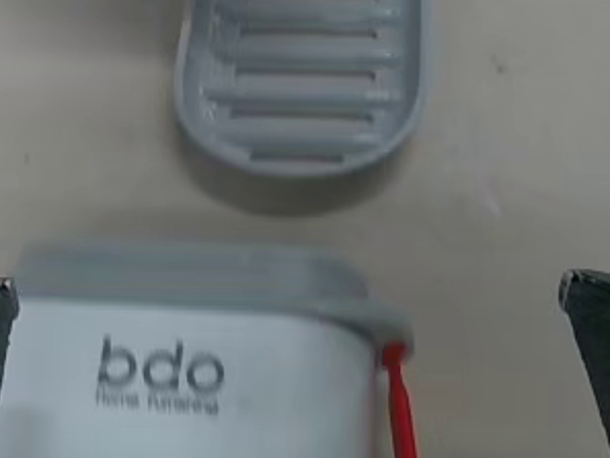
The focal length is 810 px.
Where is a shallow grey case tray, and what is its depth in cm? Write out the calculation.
Location: (300, 77)
Endpoints: (191, 7), (421, 12)
Apparent size = sqrt((421 - 191)^2 + (12 - 7)^2) = 230 px
Physical size ≈ 5.4 cm
Distance from the camera = focal length * physical size / apparent size = 810 * 5.4 / 230 = 19.0 cm
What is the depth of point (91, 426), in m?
0.120
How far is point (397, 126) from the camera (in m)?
0.174
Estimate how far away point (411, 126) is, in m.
0.171
